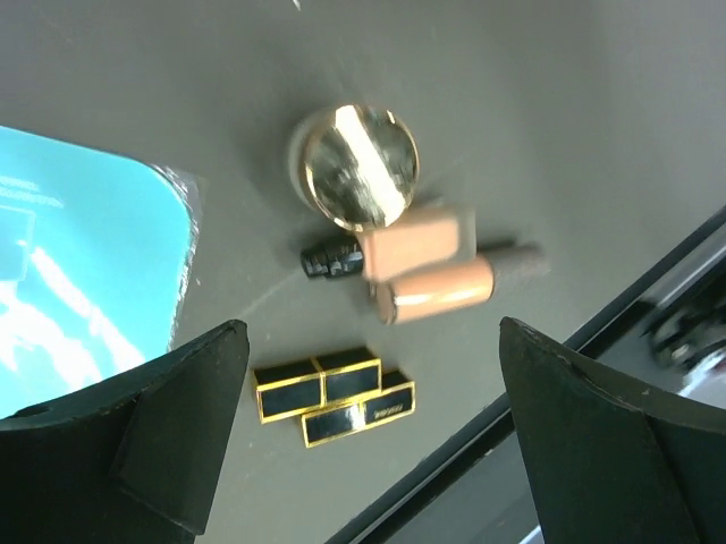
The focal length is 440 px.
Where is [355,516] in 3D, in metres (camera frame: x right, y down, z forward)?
(-0.010, 0.180, 0.325)

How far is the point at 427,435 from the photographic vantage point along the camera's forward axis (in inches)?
12.95

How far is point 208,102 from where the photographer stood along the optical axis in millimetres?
211

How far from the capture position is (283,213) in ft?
0.79

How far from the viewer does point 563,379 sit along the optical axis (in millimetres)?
98

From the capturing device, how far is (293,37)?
217mm

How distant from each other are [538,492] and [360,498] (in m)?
0.24

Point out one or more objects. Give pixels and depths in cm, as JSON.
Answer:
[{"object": "round gold compact", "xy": [359, 163], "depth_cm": 20.1}, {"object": "flat teal tray", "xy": [79, 272], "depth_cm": 20.9}]

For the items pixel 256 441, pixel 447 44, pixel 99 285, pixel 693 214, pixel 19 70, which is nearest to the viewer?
pixel 19 70

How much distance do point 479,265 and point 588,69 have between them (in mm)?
153

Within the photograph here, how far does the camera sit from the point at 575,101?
0.962 ft

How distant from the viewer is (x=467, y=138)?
27.1cm

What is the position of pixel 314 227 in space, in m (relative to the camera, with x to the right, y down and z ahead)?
(-0.030, -0.026, 0.249)

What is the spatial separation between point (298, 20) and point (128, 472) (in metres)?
0.21

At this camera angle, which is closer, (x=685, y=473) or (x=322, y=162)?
(x=685, y=473)

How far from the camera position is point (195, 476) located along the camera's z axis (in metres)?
0.11

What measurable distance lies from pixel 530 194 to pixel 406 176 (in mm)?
128

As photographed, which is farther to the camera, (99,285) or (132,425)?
(99,285)
